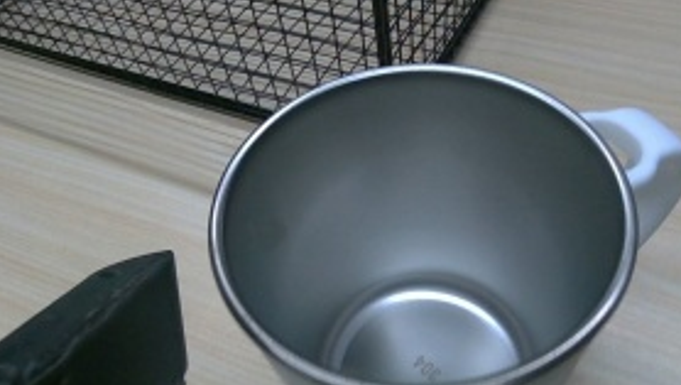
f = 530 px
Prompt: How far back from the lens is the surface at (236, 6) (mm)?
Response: Roughly 356 mm from the viewpoint.

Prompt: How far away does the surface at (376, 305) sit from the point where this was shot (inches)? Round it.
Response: Estimated at 7 in.

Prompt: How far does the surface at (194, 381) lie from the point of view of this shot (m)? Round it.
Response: Estimated at 0.20 m.

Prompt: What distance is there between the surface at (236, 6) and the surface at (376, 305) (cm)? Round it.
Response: It comes to 25 cm.

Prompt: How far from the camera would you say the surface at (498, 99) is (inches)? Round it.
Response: That's 5 in.

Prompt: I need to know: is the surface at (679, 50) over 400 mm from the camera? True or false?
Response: false

